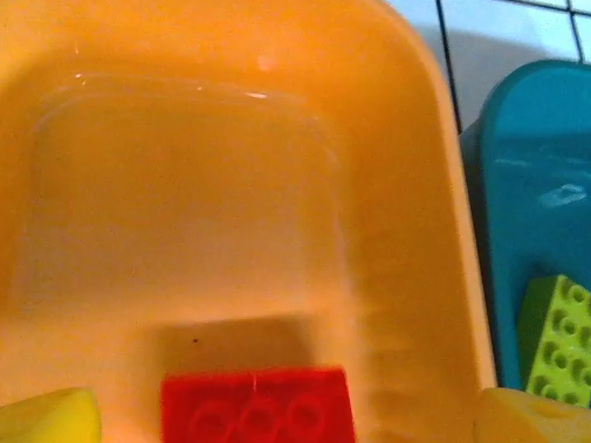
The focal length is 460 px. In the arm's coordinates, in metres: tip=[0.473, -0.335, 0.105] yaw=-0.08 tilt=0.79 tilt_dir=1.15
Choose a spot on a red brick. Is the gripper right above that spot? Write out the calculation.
Red brick: at (259, 421)
Going straight down, the gripper lands at: (225, 397)
Gap right in the picture ≈ 0.012 m
Gap up in the picture ≈ -0.007 m
Picture right, in the arm's axes = (cos(yaw), sin(yaw)) = (cos(-0.08), sin(-0.08)) = (0.997, -0.080)
Picture up, in the arm's axes = (-sin(yaw), cos(yaw)) = (0.080, 0.997)
Move = gap right × picture right + gap up × picture up = 0.012 × (0.997, -0.080) + (-0.007) × (0.080, 0.997) = (0.011, -0.008) m
Goal = tip + move = (0.473, -0.335) + (0.011, -0.008) = (0.484, -0.343) m
Length of the move = √(0.011² + (-0.008)²) = 0.014 m
Lined up (within 0.02 m)? 0.014 < 0.02, so yes
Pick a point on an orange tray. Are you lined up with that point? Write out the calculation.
Orange tray: at (200, 193)
Going straight down, the gripper lands at: (225, 397)
Gap right in the picture ≈ -0.006 m
Gap up in the picture ≈ 0.080 m
Picture right, in the arm's axes = (cos(yaw), sin(yaw)) = (cos(-0.08), sin(-0.08)) = (0.997, -0.080)
Picture up, in the arm's axes = (-sin(yaw), cos(yaw)) = (0.080, 0.997)
Move = gap right × picture right + gap up × picture up = -0.006 × (0.997, -0.080) + 0.080 × (0.080, 0.997) = (0.000, 0.080) m
Goal = tip + move = (0.473, -0.335) + (0.000, 0.080) = (0.473, -0.255) m
Length of the move = √(0.000² + 0.080²) = 0.080 m
Lined up (within 0.02 m)? 0.080 ≥ 0.02, so no
